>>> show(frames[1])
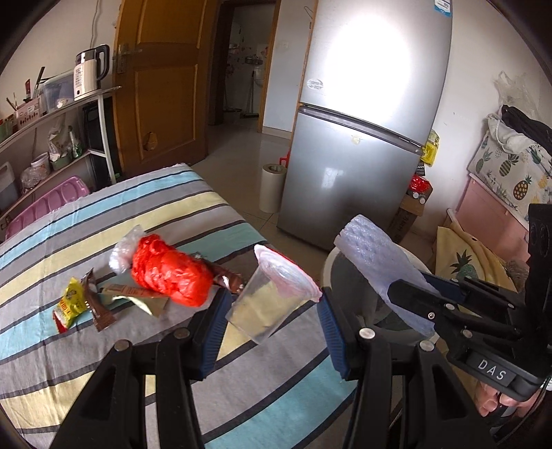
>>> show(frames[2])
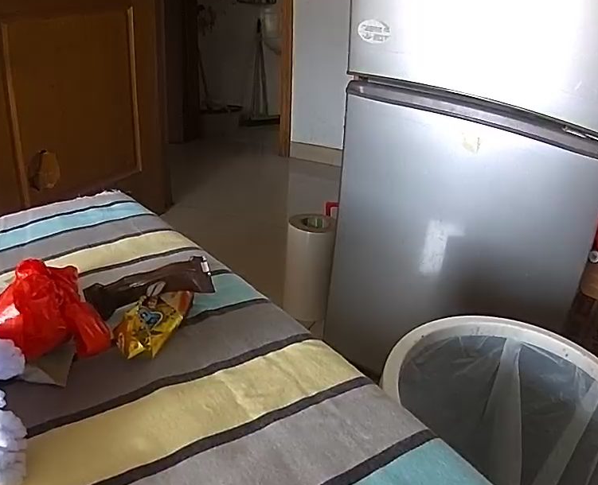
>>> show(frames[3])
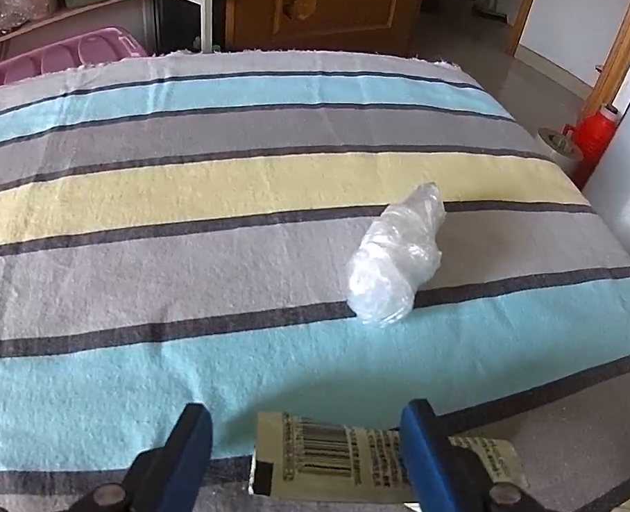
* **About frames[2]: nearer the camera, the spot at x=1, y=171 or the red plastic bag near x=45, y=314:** red plastic bag near x=45, y=314
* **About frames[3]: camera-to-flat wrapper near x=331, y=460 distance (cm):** 10.5
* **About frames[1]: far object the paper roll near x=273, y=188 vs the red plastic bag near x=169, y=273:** paper roll
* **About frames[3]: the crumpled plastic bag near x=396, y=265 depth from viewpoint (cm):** 14.5
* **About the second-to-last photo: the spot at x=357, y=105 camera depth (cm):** 85.6
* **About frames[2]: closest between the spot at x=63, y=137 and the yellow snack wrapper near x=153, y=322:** yellow snack wrapper near x=153, y=322
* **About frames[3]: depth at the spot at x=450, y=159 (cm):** 24.0
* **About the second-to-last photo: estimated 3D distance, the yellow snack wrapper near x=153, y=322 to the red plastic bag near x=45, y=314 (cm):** 8.1
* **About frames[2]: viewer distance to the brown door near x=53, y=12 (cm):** 119.9
